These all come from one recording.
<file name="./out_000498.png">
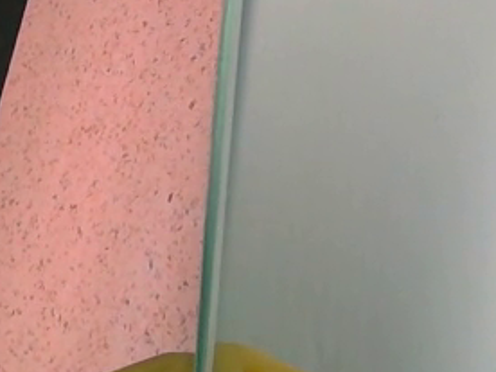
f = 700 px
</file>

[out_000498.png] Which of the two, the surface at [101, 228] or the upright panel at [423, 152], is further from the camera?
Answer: the surface at [101, 228]
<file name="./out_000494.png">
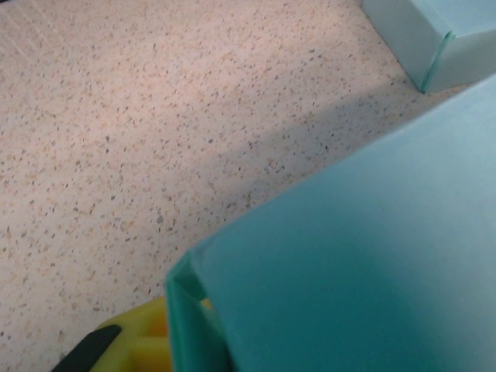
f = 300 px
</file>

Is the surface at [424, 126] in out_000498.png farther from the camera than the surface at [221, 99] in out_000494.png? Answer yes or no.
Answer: no
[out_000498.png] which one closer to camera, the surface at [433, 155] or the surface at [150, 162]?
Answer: the surface at [433, 155]
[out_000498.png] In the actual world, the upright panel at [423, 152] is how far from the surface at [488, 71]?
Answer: 1 inch
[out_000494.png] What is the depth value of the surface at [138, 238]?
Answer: 7 inches
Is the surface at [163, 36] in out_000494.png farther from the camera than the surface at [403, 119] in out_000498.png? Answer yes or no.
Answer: yes
